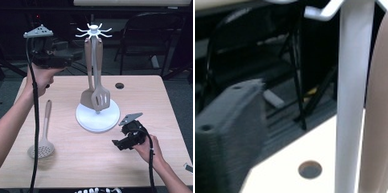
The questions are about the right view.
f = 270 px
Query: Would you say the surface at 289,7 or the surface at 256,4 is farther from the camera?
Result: the surface at 289,7
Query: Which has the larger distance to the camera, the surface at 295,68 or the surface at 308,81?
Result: the surface at 308,81
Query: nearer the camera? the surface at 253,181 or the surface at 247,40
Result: the surface at 253,181
